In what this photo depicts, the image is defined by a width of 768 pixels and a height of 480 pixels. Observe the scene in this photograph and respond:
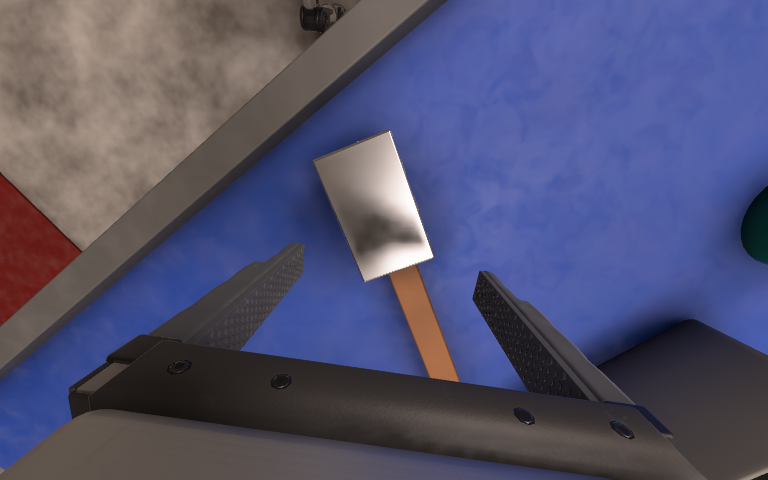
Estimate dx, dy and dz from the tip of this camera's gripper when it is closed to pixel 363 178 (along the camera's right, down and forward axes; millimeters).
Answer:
(-19, -68, -8)

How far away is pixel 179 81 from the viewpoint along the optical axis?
104.5 centimetres

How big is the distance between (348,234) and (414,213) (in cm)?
5.2

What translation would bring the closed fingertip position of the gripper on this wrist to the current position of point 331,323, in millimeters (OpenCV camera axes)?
(-61, 65, 90)

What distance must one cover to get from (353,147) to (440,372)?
219 mm

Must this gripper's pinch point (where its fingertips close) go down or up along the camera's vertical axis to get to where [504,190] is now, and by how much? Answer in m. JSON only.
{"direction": "up", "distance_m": 0.070}

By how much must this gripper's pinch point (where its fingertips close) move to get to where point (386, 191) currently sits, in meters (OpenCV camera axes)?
(-0.003, -0.059, -0.006)

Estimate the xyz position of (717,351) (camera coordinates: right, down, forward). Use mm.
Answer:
(295, 99, 245)

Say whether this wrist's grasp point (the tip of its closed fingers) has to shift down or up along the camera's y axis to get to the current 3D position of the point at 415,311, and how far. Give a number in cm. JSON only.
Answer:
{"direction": "down", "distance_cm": 4.1}

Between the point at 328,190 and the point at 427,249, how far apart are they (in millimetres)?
85

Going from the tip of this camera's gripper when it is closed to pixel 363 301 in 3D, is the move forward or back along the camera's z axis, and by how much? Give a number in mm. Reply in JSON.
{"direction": "forward", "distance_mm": 82}

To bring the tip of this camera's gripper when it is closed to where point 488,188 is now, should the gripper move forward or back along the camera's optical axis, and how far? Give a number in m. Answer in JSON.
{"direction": "forward", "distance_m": 0.050}

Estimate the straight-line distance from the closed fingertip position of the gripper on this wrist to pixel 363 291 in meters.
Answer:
0.088

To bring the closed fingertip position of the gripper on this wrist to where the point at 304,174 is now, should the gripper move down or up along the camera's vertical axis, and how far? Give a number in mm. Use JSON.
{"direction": "up", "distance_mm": 85}

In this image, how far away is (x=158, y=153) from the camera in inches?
43.83

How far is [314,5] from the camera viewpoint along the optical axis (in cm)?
74.8

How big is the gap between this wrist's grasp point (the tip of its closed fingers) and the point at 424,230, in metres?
0.040

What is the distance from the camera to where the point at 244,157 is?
22.6 cm

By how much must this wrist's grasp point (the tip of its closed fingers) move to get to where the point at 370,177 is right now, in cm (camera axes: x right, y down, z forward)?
(-1.4, -6.9, -0.9)

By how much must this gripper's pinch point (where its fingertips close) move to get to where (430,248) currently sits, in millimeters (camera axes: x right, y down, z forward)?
(31, -17, 4)
